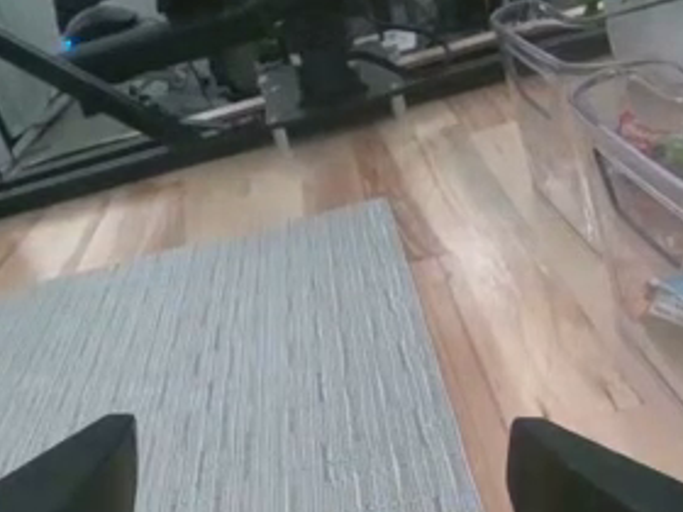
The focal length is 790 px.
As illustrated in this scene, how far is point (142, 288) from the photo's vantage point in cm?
52.4

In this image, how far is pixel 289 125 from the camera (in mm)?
703

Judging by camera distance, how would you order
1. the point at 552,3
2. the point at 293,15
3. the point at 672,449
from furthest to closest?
the point at 293,15, the point at 552,3, the point at 672,449

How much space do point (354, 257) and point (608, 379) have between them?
0.189 meters

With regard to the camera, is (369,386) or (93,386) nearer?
(369,386)

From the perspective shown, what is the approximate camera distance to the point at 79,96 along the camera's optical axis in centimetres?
71.1

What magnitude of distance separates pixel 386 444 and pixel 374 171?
310mm

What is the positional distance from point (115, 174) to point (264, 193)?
18.9 centimetres

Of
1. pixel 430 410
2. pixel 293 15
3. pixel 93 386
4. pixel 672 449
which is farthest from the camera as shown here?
pixel 293 15

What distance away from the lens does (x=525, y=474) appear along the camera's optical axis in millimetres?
103

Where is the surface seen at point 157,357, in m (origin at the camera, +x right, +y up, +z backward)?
(-0.104, -0.057, -0.438)

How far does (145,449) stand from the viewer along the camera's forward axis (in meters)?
0.365

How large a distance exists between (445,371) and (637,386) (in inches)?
3.18

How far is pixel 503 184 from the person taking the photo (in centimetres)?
53.6

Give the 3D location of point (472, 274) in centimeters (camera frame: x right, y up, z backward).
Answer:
(6.9, -1.1, -44.4)

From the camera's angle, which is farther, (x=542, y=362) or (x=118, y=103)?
(x=118, y=103)

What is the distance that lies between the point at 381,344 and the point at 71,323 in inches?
8.70

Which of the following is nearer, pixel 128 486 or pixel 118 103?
pixel 128 486

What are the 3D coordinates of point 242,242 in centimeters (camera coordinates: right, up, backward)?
(-7.0, 0.9, -55.2)

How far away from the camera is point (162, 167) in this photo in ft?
2.402

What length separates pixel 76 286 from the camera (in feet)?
1.808

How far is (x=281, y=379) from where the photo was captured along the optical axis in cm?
39.4

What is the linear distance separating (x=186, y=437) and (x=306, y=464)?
2.64 inches
